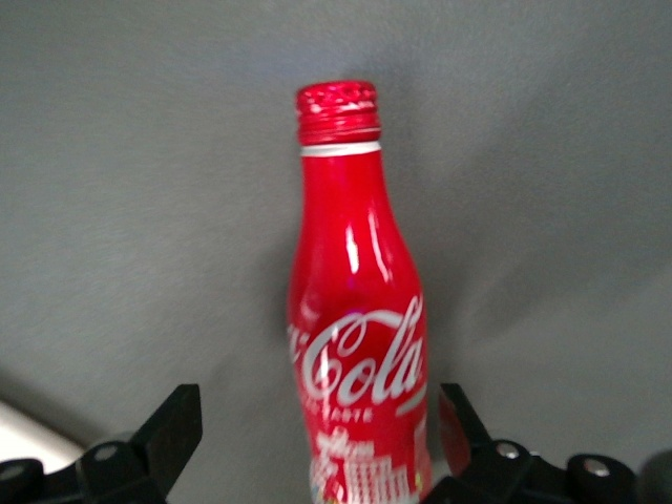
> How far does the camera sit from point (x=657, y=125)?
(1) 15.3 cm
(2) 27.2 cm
1
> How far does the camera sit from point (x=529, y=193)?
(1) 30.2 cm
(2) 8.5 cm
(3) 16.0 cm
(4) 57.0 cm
3
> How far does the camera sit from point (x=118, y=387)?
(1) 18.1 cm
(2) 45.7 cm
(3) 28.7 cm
1
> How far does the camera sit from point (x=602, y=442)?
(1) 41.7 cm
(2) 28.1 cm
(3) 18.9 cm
3
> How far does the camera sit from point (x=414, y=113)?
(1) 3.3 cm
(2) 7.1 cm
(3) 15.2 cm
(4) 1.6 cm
3
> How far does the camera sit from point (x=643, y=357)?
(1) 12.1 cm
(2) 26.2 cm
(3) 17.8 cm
3
